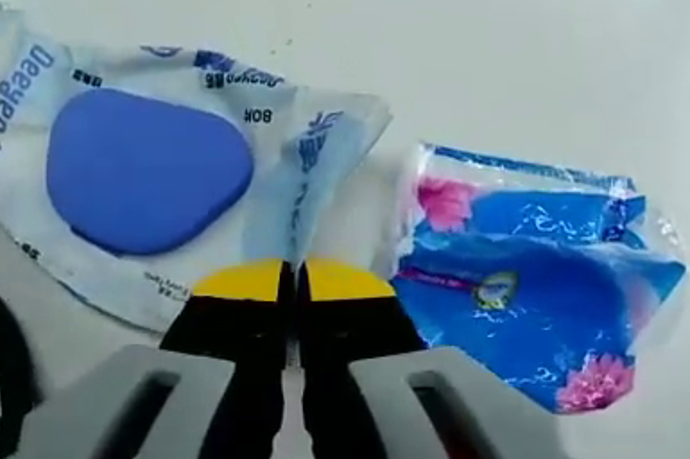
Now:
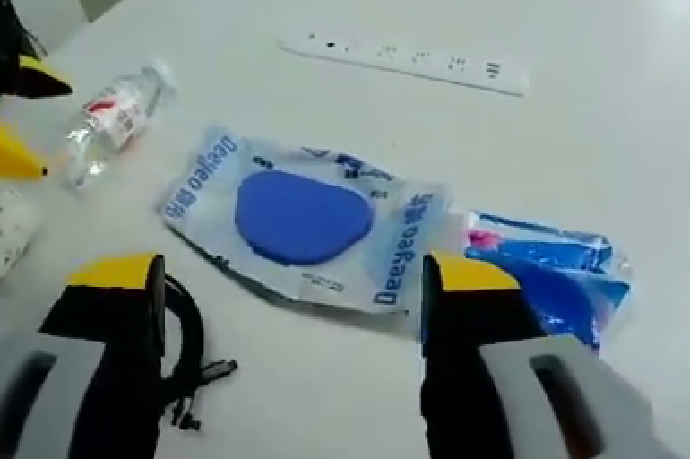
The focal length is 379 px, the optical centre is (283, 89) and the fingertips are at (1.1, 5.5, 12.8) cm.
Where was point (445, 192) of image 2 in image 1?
[367, 108]
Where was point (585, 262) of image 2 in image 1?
[607, 224]
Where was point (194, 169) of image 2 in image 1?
out of view
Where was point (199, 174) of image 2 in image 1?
[2, 109]
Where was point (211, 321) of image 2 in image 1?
[41, 353]
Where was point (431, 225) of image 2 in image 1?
[337, 173]
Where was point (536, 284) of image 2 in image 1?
[540, 272]
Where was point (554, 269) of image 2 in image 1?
[568, 244]
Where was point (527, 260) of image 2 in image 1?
[520, 229]
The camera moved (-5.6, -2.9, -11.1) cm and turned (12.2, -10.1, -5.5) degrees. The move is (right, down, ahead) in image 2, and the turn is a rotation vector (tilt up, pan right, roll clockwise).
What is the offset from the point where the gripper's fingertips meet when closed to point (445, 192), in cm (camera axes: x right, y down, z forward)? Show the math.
Match in image 1: (367, 108)
Lens distortion: too large to triangulate
Depth by eye: about 24.7 cm
Right of the camera: about 11.6 cm
Down from the camera: about 7.4 cm
From the fingertips = (right, down, depth) - fingertips = (11.6, 7.4, 24.7) - (1.1, 5.5, 12.8) = (10.5, 1.9, 11.9) cm
Would the fingertips close on that exact spot? no
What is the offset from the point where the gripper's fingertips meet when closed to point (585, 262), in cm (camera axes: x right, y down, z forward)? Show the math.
Match in image 1: (607, 224)
Lens distortion: noticeable, but triangulation still works here
Without the rotation = (607, 224) rotated by (-12.2, 10.1, 5.5) degrees = (780, 415)
Parallax in x = 780 - 585 = 195 px
Pixels from centre = 780 - 283 = 497 px
Depth = (focal length * move right - pixels from centre * move ahead) / parallax = (379 * (-5.6) - 497 * (-11.1)) / 195 = (-2122.4 - (-5516.7)) / 195 = 3394.3 / 195 = 17.4 cm
Right of the camera: about 20.4 cm
Down from the camera: about 11.8 cm
From the fingertips = (right, down, depth) - fingertips = (20.4, 11.8, 17.4) - (1.1, 5.5, 12.8) = (19.3, 6.3, 4.6) cm
Would the fingertips close on that exact spot? no
